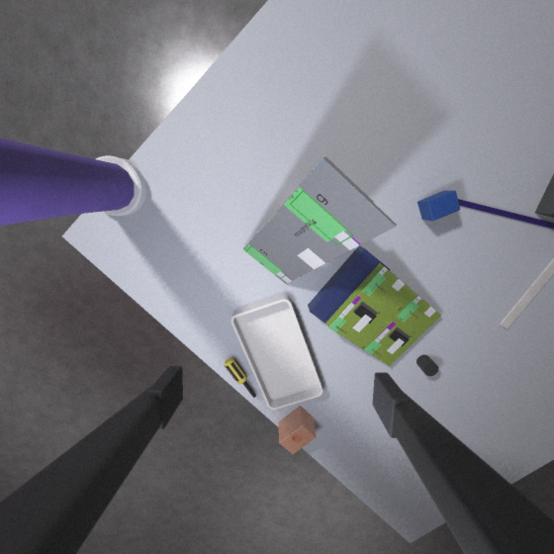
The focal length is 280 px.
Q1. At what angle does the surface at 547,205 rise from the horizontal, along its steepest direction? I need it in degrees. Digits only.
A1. 90

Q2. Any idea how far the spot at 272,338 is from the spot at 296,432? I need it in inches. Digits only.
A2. 7.2

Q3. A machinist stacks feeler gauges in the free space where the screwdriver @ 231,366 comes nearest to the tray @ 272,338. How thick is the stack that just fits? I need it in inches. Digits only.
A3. 0.7

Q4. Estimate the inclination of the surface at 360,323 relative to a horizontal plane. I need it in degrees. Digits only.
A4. 14

